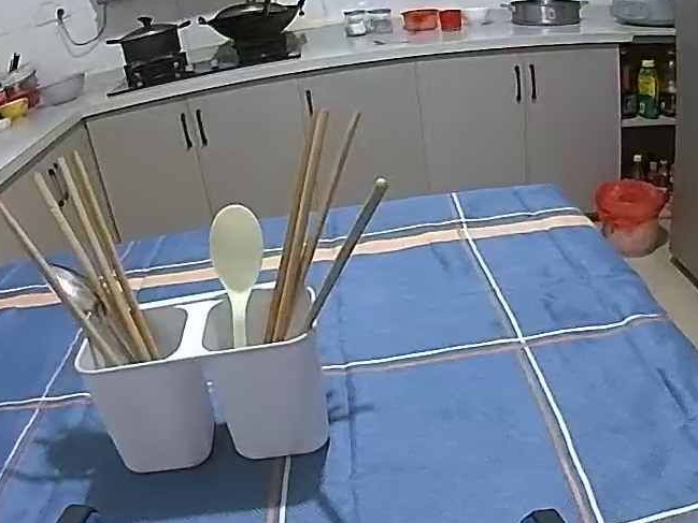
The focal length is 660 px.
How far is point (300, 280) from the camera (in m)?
0.432
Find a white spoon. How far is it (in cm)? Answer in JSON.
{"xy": [234, 234], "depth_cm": 43.1}
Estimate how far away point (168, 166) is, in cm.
230.8
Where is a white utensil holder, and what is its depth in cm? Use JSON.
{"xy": [270, 394], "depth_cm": 40.4}
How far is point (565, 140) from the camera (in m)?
2.253
